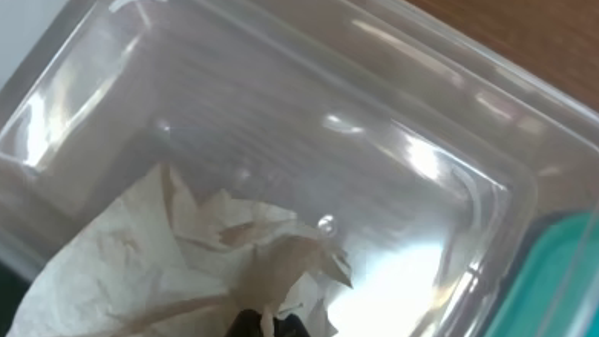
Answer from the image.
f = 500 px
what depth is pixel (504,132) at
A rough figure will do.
Looks like 28 centimetres.
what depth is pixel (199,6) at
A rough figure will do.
Looks like 33 centimetres.
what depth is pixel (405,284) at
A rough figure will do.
Looks like 30 centimetres.
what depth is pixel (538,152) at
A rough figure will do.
Looks like 26 centimetres.
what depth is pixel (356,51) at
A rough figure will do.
Looks like 29 centimetres.
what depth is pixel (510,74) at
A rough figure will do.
Looks like 22 centimetres.
